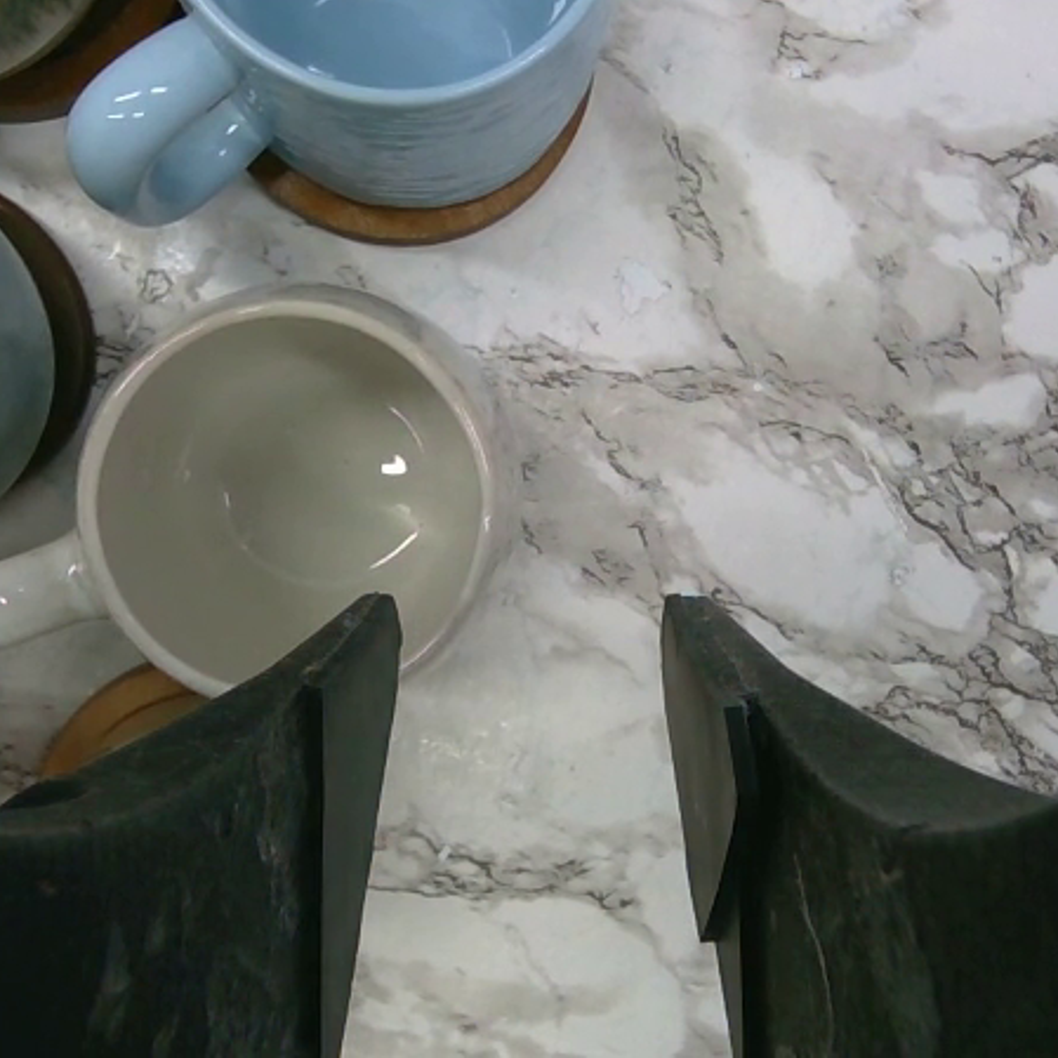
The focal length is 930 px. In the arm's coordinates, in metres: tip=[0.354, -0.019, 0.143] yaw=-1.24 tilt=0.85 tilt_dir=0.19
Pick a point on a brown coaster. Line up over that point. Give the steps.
Brown coaster: at (302, 196)
Spot straight below the gripper: (506, 580)
Gap right in the picture ≈ -0.047 m
Gap up in the picture ≈ 0.095 m
Picture right, in the arm's axes = (cos(yaw), sin(yaw)) = (cos(-1.24), sin(-1.24)) = (0.325, -0.946)
Picture up, in the arm's axes = (-sin(yaw), cos(yaw)) = (0.946, 0.325)
Move = gap right · picture right + gap up · picture up = -0.047 · (0.325, -0.946) + 0.095 · (0.946, 0.325) = (0.075, 0.075) m
New position = tip + move = (0.354, -0.019) + (0.075, 0.075) = (0.429, 0.056) m
Distance to move = √(0.075² + 0.075²) = 0.106 m
Already lined up (within 0.02 m)? 0.106 ≥ 0.02, so no
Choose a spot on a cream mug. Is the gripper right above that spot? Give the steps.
Cream mug: at (293, 458)
Spot straight below the gripper: (506, 580)
Gap right in the picture ≈ -0.050 m
Gap up in the picture ≈ 0.024 m
Picture right, in the arm's axes = (cos(yaw), sin(yaw)) = (cos(-1.24), sin(-1.24)) = (0.325, -0.946)
Picture up, in the arm's axes = (-sin(yaw), cos(yaw)) = (0.946, 0.325)
Move = gap right · picture right + gap up · picture up = -0.050 · (0.325, -0.946) + 0.024 · (0.946, 0.325) = (0.006, 0.055) m
New position = tip + move = (0.354, -0.019) + (0.006, 0.055) = (0.360, 0.036) m
Distance to move = √(0.006² + 0.055²) = 0.055 m
Lined up (within 0.02 m)? 0.055 ≥ 0.02, so no
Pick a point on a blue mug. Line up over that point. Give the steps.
Blue mug: at (408, 62)
Spot straight below the gripper: (506, 580)
Gap right in the picture ≈ -0.018 m
Gap up in the picture ≈ 0.133 m
Picture right, in the arm's axes = (cos(yaw), sin(yaw)) = (cos(-1.24), sin(-1.24)) = (0.325, -0.946)
Picture up, in the arm's axes = (-sin(yaw), cos(yaw)) = (0.946, 0.325)
Move = gap right · picture right + gap up · picture up = -0.018 · (0.325, -0.946) + 0.133 · (0.946, 0.325) = (0.120, 0.060) m
New position = tip + move = (0.354, -0.019) + (0.120, 0.060) = (0.474, 0.041) m
Distance to move = √(0.120² + 0.060²) = 0.134 m
Already lined up (within 0.02 m)? 0.134 ≥ 0.02, so no
